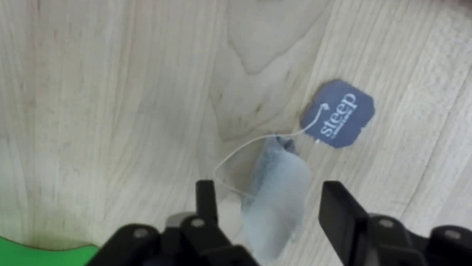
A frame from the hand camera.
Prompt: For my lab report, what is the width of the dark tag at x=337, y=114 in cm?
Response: 2.8

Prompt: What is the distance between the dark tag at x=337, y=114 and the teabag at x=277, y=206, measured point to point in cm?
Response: 5.3

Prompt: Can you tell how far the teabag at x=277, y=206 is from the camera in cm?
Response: 15.6

